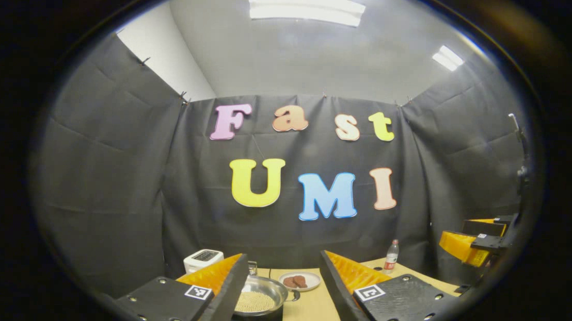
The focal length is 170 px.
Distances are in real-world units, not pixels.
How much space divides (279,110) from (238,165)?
583 mm

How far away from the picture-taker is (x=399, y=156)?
112.2cm

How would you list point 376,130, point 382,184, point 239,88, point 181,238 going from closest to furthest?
point 181,238 → point 382,184 → point 376,130 → point 239,88

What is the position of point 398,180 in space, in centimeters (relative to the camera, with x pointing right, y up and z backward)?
(86.1, -15.8, -104.5)

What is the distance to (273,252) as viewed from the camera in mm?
885

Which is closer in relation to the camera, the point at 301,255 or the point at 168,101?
the point at 301,255

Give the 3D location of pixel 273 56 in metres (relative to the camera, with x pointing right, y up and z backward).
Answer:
(-0.188, 1.832, -2.076)

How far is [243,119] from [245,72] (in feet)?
5.949

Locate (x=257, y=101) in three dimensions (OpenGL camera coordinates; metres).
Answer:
(-0.238, 0.571, -1.297)

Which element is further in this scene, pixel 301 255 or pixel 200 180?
pixel 200 180

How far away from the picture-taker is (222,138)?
1132mm

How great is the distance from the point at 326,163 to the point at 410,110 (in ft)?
3.451

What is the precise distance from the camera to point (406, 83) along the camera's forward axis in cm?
195.0

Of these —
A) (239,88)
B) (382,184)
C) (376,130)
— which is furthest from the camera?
(239,88)

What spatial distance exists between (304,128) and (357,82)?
1955 millimetres

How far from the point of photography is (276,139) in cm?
113.8

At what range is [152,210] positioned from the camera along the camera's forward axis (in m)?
0.774

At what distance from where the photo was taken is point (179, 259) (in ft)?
2.549

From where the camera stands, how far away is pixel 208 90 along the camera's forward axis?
8.186 feet

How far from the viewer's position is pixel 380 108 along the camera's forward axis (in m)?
1.311

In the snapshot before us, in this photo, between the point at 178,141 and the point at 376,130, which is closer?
the point at 178,141

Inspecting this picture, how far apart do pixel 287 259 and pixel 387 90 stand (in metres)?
3.085

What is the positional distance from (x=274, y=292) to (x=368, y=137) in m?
1.300
